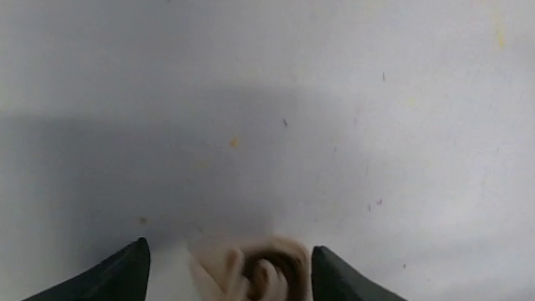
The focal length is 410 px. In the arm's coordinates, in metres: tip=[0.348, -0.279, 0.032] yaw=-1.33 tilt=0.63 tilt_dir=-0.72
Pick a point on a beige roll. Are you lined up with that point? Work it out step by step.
Beige roll: pixel (253, 285)
Going straight down, the gripper lands at: (207, 227)
Error right in the picture ≈ 0.012 m
Error up in the picture ≈ -0.025 m
Picture right, in the arm's axes = (cos(yaw), sin(yaw)) = (cos(-1.33), sin(-1.33)) = (0.238, -0.971)
Picture up, in the arm's axes = (-sin(yaw), cos(yaw)) = (0.971, 0.238)
Move = error right × picture right + error up × picture up = 0.012 × (0.238, -0.971) + (-0.025) × (0.971, 0.238) = (-0.021, -0.018) m
New position = tip + move = (0.348, -0.279) + (-0.021, -0.018) = (0.327, -0.297) m
Length of the move = √((-0.021)² + (-0.018)²) = 0.028 m
Lined up (within 0.02 m)? 0.028 ≥ 0.02, so no
